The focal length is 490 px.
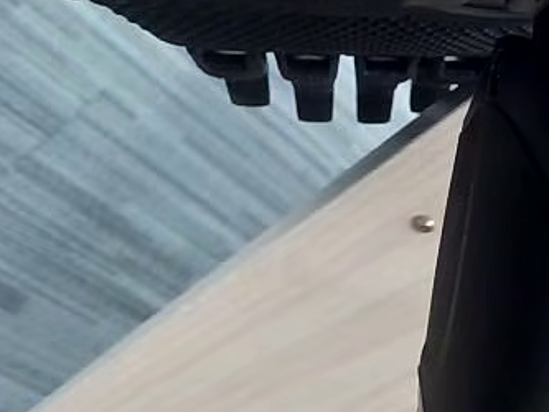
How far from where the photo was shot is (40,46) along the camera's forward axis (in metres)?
0.944

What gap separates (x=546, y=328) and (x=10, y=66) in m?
0.979

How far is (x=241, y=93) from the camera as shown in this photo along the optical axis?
12.6cm

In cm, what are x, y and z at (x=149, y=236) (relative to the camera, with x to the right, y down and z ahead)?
(-19.9, 5.1, 88.8)

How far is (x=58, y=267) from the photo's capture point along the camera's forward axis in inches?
31.25

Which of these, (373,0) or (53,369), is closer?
(373,0)

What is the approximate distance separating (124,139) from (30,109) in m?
0.139

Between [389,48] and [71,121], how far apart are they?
0.901 m

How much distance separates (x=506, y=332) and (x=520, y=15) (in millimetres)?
40

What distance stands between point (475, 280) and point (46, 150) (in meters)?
0.892

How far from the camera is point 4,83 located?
87.5cm

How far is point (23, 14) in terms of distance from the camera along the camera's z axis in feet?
3.126

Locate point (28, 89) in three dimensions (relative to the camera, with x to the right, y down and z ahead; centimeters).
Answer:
(-37.5, -18.3, 89.3)

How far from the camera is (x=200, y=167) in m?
1.025

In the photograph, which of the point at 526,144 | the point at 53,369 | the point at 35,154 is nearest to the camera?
the point at 526,144

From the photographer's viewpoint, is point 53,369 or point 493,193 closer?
point 493,193

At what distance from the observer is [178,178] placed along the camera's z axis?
0.979m

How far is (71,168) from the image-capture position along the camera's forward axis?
2.856 feet

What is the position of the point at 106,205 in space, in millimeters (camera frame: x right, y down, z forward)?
(-259, -1, 873)

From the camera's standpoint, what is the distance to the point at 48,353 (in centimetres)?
73.9

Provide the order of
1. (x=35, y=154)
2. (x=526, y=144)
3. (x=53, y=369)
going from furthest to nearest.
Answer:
(x=35, y=154) → (x=53, y=369) → (x=526, y=144)
